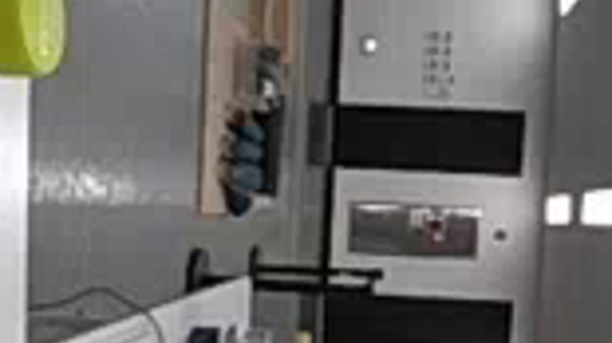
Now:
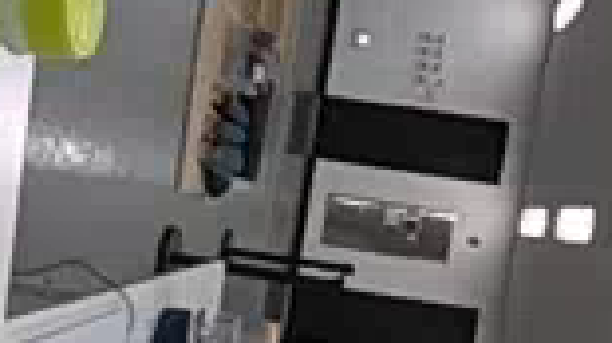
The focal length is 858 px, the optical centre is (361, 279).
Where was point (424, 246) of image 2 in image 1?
[452, 244]
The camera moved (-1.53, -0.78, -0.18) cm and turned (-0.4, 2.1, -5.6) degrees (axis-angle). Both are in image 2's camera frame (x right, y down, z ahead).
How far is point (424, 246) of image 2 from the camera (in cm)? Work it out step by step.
In image 1: (452, 244)
Lens distortion: small
With the camera's turn undone = (452, 244) rotated by (0.4, -2.1, 5.6) degrees = (424, 246)
Disparity in x = 424 - 424 = 0 px, too small to triangulate
Depth ~ 784.2 cm
